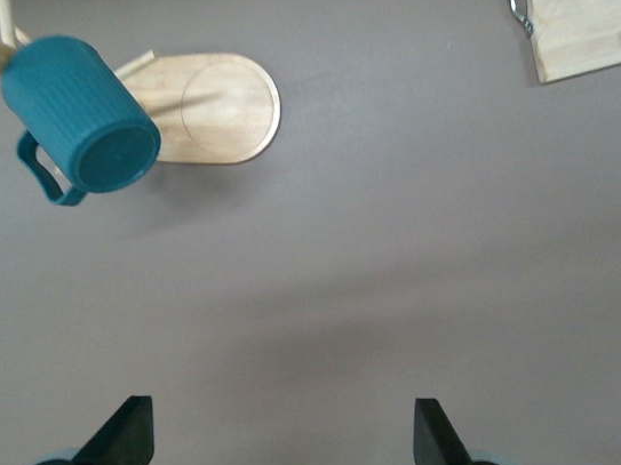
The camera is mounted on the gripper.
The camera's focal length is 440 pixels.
Locate the cup and estimate the distance from the camera (centimeters).

(80, 115), 31.1cm

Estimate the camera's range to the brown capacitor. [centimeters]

No brown capacitor in this image.

